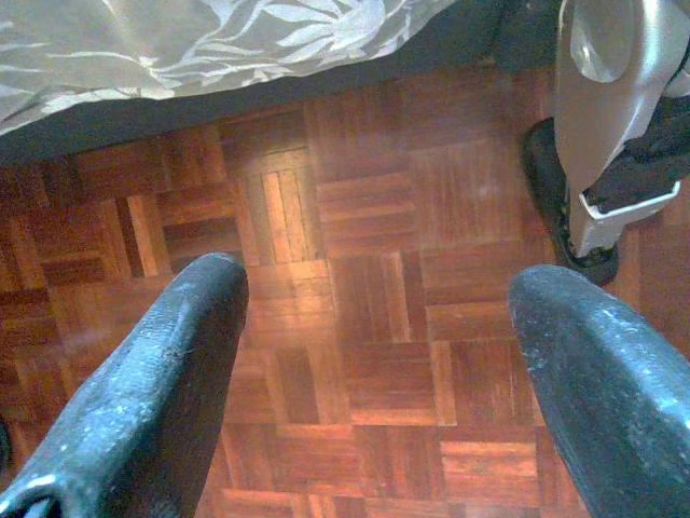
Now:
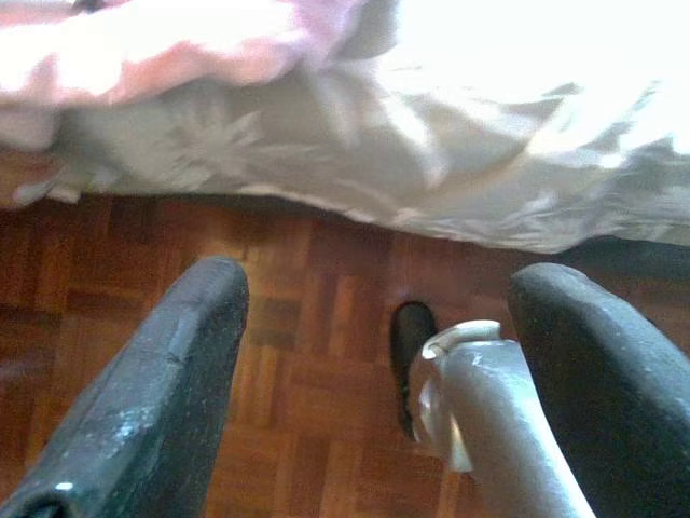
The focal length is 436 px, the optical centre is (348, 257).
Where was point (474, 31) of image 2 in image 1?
out of view
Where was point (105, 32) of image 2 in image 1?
out of view
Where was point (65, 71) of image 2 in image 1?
out of view
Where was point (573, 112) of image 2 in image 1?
out of view
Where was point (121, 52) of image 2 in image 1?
out of view
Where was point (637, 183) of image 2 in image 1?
out of view
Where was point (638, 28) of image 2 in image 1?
out of view
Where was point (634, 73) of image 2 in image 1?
out of view
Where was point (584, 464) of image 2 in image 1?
on the gripper
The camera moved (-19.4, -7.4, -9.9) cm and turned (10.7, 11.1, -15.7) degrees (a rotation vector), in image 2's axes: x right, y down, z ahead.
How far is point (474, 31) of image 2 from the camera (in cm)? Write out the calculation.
In image 1: out of view, so can't triangulate
Depth ≈ 25.3 cm
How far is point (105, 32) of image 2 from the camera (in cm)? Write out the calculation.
In image 1: out of view, so can't triangulate
Depth ≈ 23.9 cm
